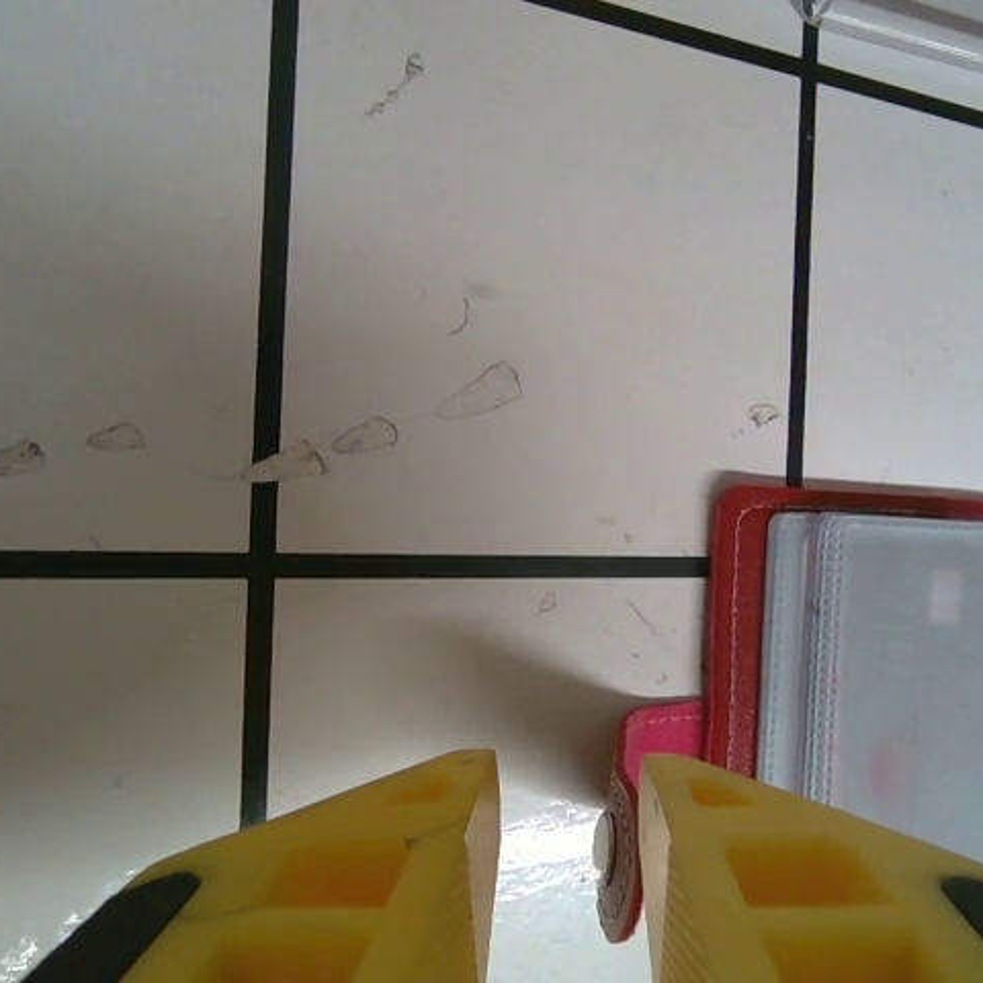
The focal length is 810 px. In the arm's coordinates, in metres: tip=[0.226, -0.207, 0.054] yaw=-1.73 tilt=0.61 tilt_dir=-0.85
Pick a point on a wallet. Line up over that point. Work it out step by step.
Wallet: at (981, 676)
Where the gripper would land: (455, 698)
Error right in the picture: about 0.111 m
Error up in the picture: about -0.004 m
Picture right, in the arm's axes = (cos(yaw), sin(yaw)) = (cos(-1.73), sin(-1.73)) = (-0.159, -0.987)
Picture up, in the arm's axes = (-sin(yaw), cos(yaw)) = (0.987, -0.159)
Move = error right * picture right + error up * picture up = 0.111 * (-0.159, -0.987) + (-0.004) * (0.987, -0.159) = (-0.022, -0.109) m
New position = tip + move = (0.226, -0.207) + (-0.022, -0.109) = (0.204, -0.316) m
Distance to move = sqrt((-0.022)^2 + (-0.109)^2) = 0.111 m
Lined up before the move (within 0.02 m)? 0.111 >= 0.02, so no
